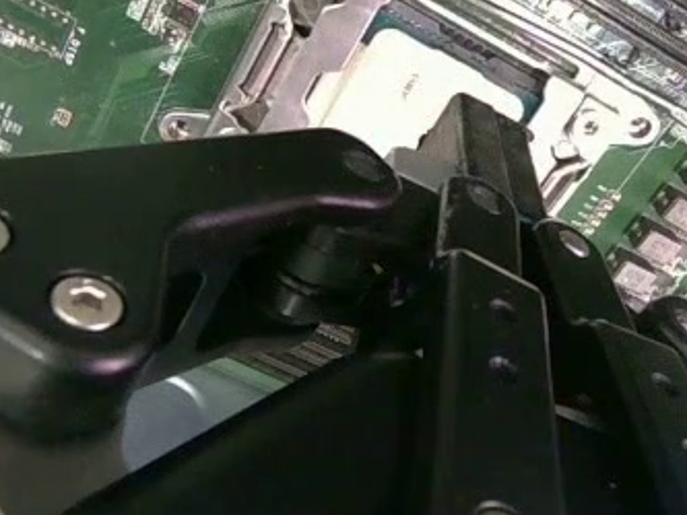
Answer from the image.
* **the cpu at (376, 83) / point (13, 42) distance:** 0.084m
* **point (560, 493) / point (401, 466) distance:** 0.014m
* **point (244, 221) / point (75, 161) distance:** 0.019m
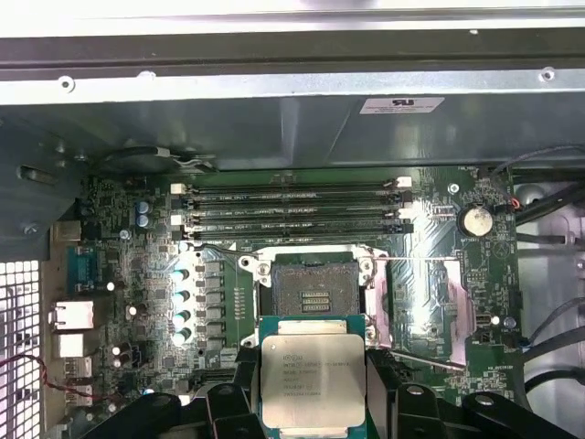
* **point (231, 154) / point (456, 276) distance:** 0.174m
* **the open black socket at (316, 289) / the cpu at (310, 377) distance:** 0.104m
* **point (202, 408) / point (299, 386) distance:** 0.051m
